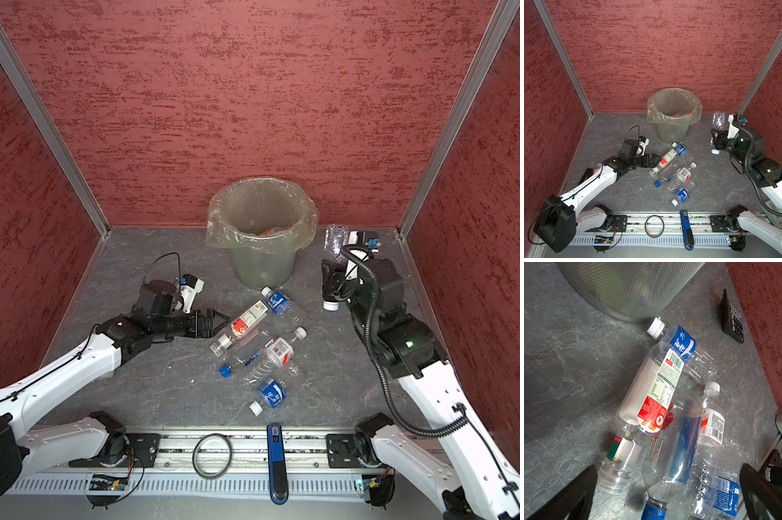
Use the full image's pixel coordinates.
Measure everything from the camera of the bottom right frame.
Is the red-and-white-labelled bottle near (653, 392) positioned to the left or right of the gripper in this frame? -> Going by the photo, left.
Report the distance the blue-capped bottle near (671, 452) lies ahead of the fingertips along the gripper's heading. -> Around 8.5 cm forward.
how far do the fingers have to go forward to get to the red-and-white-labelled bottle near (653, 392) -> 11.8 cm in the pointing direction.
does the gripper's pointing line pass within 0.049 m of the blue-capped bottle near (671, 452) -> No.
